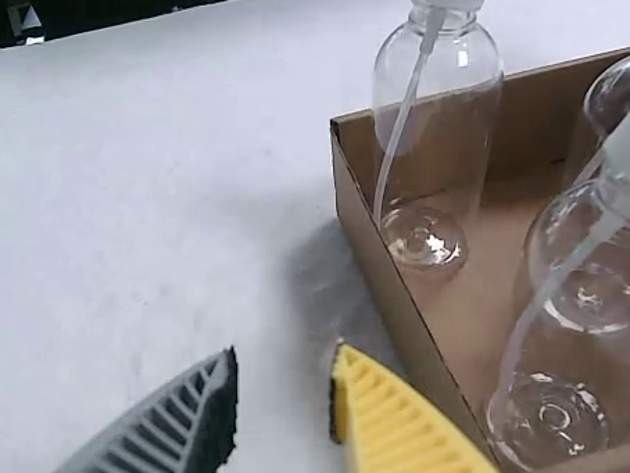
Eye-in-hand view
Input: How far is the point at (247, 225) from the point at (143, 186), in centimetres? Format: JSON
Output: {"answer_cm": 6.1}
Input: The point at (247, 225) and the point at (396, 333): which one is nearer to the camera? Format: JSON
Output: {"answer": "point at (396, 333)"}
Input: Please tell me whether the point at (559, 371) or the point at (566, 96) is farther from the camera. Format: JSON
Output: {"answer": "point at (566, 96)"}
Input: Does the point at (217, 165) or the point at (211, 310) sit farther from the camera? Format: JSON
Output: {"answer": "point at (217, 165)"}
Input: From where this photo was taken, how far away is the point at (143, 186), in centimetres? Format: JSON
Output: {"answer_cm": 30.8}
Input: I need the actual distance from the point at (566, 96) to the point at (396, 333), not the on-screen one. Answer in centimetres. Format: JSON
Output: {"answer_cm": 13.0}
